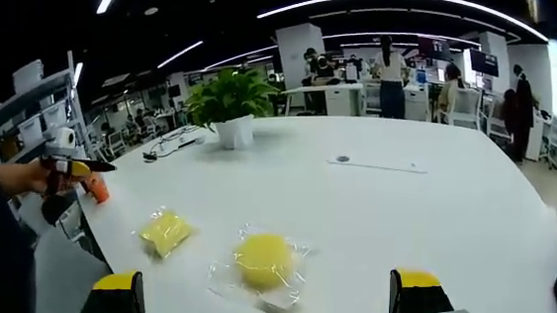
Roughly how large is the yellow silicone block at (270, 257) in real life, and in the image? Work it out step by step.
Real size ≈ 7.2 cm
Edges: (240, 270), (289, 250)
Size in the image = √((289 - 240)² + (270 - 250)²) = 53 px
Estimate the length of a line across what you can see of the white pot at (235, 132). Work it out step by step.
Real size ≈ 13.8 cm
Edges: (220, 138), (253, 130)
Size in the image = √((253 - 220)² + (138 - 130)²) = 34 px
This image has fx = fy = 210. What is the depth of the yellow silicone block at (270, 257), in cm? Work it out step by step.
Distance from the camera = focal length × real size / size in the image = 210 × 7.2 / 53 = 28.5 cm
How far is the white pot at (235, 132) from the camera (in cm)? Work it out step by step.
Distance from the camera = focal length × real size / size in the image = 210 × 13.8 / 34 = 85.2 cm
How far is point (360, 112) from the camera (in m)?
2.844
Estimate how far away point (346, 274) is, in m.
0.256
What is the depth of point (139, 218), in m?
0.498
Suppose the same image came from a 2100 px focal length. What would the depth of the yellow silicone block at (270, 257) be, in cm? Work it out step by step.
Distance from the camera = focal length × real size / size in the image = 2100 × 7.2 / 53 = 285.3 cm
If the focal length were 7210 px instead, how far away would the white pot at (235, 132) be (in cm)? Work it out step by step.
Distance from the camera = focal length × real size / size in the image = 7210 × 13.8 / 34 = 2926.4 cm
